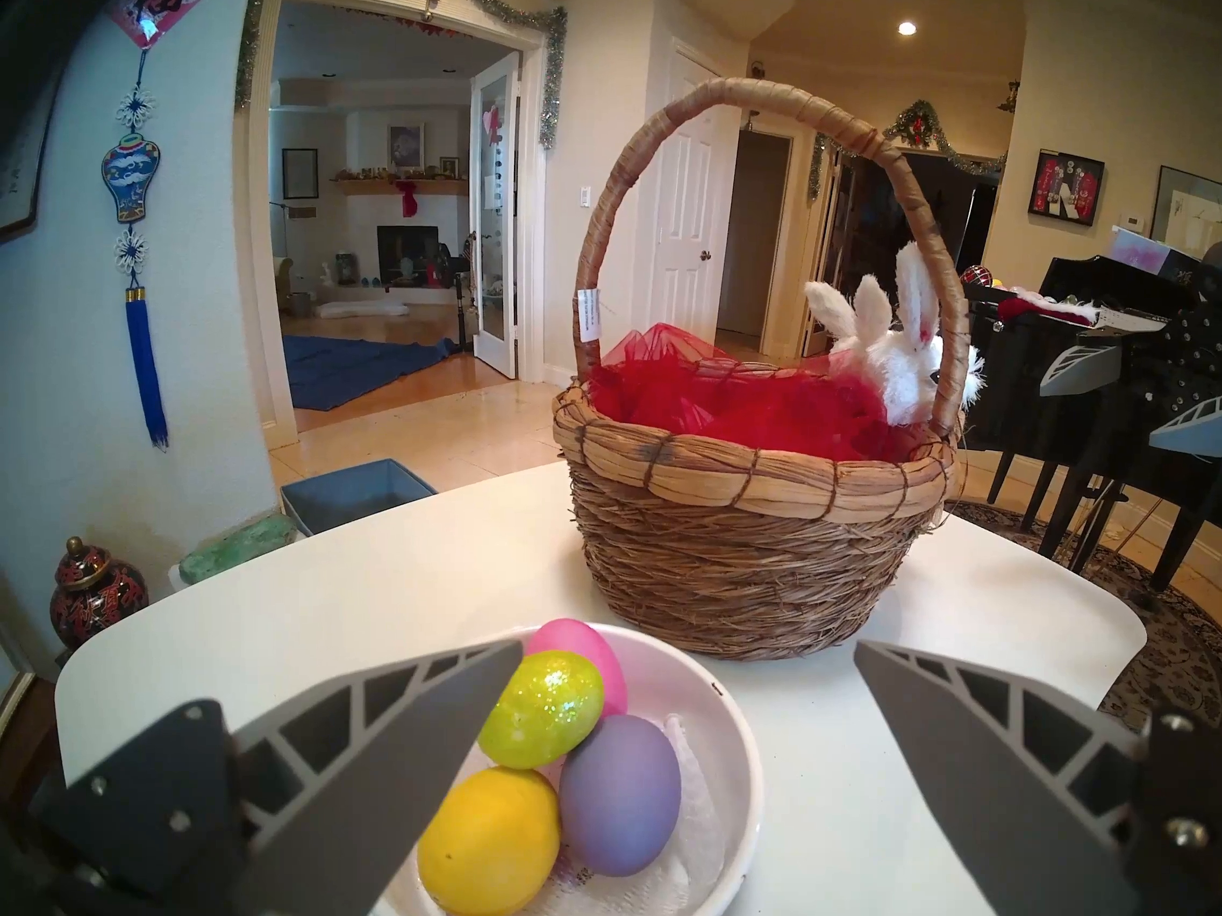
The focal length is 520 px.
Prompt: Sorting by position in the frame with the highest in the image listed first, which of the lilac egg seen at (619, 787) or the pink egg seen at (561, 635) comes first?
Response: the pink egg

Prompt: Suppose a leash fixed at the camera lets a toy go as far as the pink egg seen at (561, 635) at most. Could the toy get to the plain yellow egg seen at (490, 846)?
Response: yes

